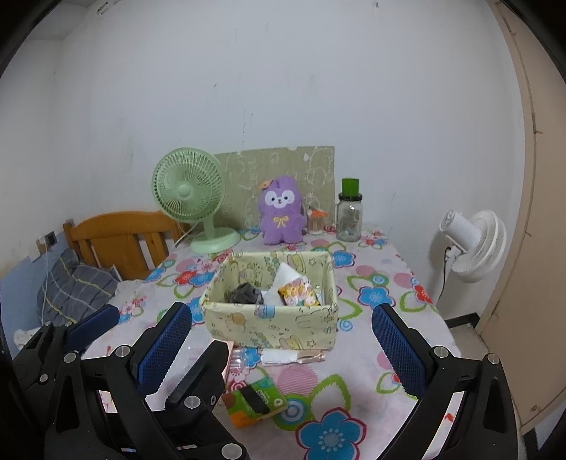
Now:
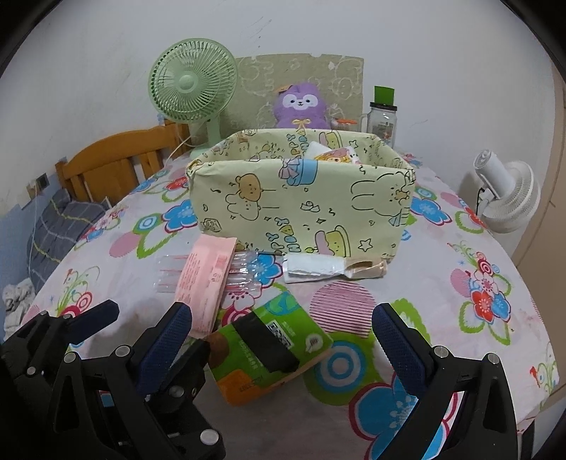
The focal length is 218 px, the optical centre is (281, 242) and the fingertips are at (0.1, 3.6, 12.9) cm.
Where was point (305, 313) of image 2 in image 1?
[274, 386]
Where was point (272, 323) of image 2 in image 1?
[259, 391]
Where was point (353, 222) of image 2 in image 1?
[300, 333]
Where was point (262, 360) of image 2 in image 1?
[252, 407]
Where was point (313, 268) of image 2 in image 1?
[278, 359]
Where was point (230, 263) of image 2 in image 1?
[230, 357]
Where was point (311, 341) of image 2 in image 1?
[277, 401]
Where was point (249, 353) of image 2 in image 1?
[246, 403]
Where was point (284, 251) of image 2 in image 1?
[262, 347]
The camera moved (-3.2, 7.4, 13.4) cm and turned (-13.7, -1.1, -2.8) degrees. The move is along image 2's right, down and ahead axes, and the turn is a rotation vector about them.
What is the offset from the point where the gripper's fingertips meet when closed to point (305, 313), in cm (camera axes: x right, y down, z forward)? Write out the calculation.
Same point in image 1: (274, 386)
Lens distortion: too large to triangulate
Depth ≈ 13.3 cm
Right of the camera ≈ 1.5 cm
Down from the camera ≈ 4.5 cm
Offset = (right, down, depth) - fingertips = (1.5, 4.5, 13.3) - (0.1, 3.6, 12.9) = (1.4, 0.9, 0.4) cm
If I closed now, would that point be between the fingertips? yes
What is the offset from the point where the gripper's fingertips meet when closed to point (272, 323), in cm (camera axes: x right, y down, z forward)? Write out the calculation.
Same point in image 1: (259, 391)
Lens distortion: too large to triangulate
Depth ≈ 12.9 cm
Right of the camera ≈ -0.6 cm
Down from the camera ≈ 5.0 cm
Offset = (right, down, depth) - fingertips = (-0.6, 5.0, 12.9) - (0.1, 3.6, 12.9) = (-0.7, 1.4, 0.0) cm
If I closed now, would that point be between the fingertips? maybe
